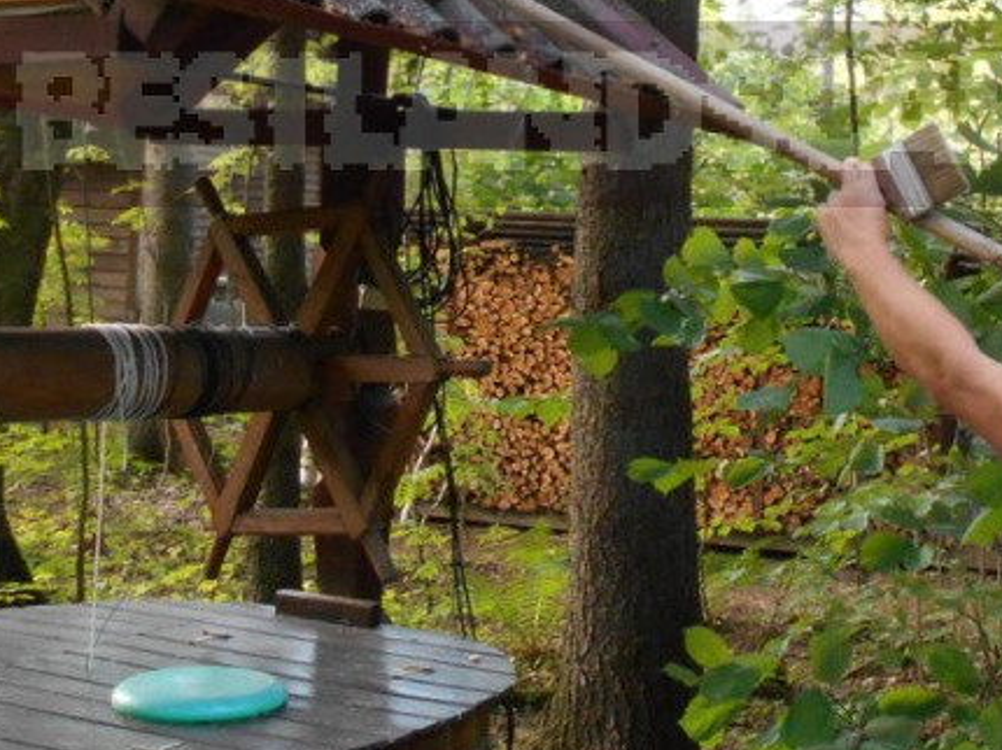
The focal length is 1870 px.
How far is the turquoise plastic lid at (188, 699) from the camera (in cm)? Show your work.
Edges: (110, 694), (288, 694)
Real span ≈ 34.2 cm
Span in pixels = 288 - 110 = 178 px
Distance = focal length × real span / span in pixels = 1870 × 34.2 / 178 = 359.3 cm
